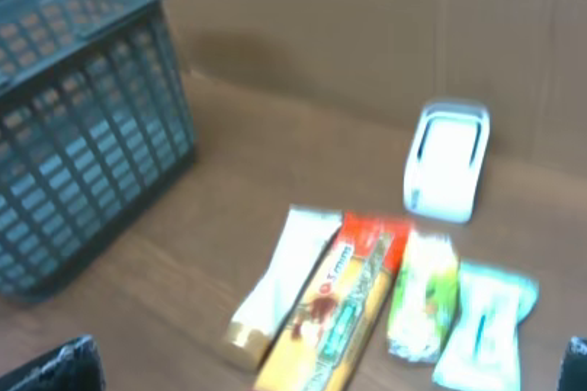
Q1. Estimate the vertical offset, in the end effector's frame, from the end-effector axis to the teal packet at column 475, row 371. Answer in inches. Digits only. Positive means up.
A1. -10

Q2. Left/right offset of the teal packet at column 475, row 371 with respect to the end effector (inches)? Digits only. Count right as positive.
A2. +5

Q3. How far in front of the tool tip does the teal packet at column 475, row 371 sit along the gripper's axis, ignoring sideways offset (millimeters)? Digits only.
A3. 260

